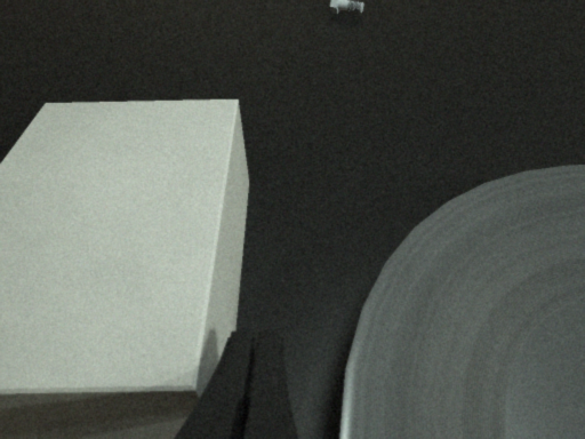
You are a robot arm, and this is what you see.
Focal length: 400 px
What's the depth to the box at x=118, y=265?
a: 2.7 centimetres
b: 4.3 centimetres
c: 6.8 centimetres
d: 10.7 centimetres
d
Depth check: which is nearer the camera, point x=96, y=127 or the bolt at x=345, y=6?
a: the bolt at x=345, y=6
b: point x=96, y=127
b
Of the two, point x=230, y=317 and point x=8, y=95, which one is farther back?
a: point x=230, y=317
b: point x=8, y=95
b
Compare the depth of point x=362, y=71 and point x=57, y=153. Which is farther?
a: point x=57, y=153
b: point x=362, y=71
b
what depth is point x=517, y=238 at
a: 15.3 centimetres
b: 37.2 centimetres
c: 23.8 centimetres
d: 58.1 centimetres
a
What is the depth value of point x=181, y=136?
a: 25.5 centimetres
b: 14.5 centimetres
b
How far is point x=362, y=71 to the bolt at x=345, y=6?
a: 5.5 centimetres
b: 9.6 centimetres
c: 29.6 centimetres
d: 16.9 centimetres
b
